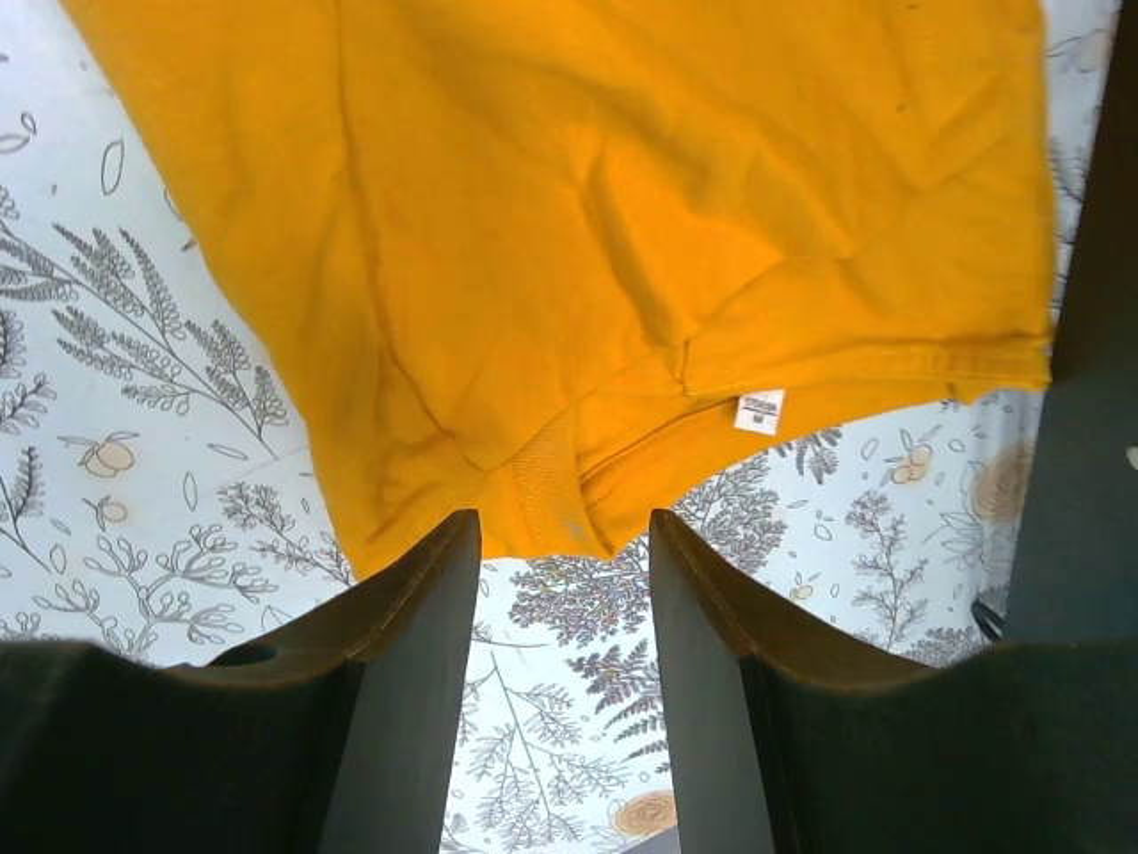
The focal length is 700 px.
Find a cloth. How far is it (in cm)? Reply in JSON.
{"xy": [495, 223], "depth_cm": 16.8}
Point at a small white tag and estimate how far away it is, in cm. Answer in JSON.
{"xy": [760, 408], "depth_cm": 21.8}
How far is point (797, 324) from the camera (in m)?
0.20
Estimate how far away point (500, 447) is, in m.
0.21
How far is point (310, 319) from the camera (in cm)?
16.8
